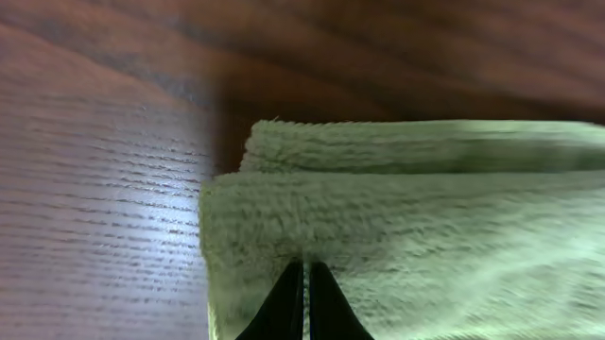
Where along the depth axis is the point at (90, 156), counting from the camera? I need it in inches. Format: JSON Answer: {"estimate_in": 4.0}
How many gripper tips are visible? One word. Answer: Two
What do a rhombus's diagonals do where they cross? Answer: They bisect each other at right angles.
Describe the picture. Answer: A blurry close-up shows a folded pale green cloth on a dark brown wooden surface, with two black gripper tips at the bottom edge.
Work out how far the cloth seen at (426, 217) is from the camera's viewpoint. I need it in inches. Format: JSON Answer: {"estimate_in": 3.9}
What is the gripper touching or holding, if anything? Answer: The dark gripper tips are at a folded green cloth, but they don't clearly hold it.
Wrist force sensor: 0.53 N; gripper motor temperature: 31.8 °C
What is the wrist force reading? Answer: 0.53 N
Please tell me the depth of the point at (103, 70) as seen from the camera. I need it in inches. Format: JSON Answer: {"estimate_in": 3.7}
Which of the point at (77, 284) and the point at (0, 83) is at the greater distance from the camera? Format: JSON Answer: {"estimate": "point at (77, 284)"}
